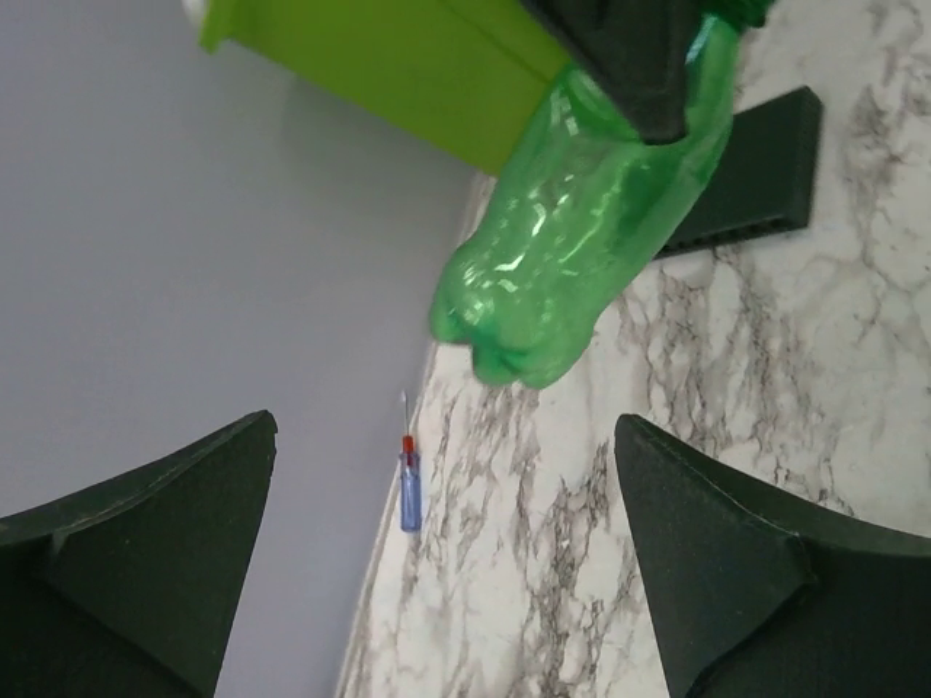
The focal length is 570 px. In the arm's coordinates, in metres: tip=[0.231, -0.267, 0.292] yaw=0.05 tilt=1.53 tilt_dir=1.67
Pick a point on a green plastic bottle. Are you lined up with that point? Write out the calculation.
Green plastic bottle: at (586, 204)
Where the gripper would land, going straight down: (905, 586)
Offset right in the image ≈ 0.039 m, ignoring height (the point only appears left of the landing spot because of the viewpoint)
Offset up in the image ≈ 0.067 m
Image right, in the arm's axes = (cos(yaw), sin(yaw)) = (cos(0.05), sin(0.05)) = (0.999, 0.050)
Image up, in the arm's axes = (-sin(yaw), cos(yaw)) = (-0.050, 0.999)
Move = offset right * image right + offset up * image up = 0.039 * (0.999, 0.050) + 0.067 * (-0.050, 0.999) = (0.036, 0.069) m
Target = tip + move = (0.231, -0.267) + (0.036, 0.069) = (0.267, -0.198) m
Length of the move = sqrt(0.036^2 + 0.069^2) = 0.078 m
Lined up (within 0.02 m)? 0.078 >= 0.02, so no
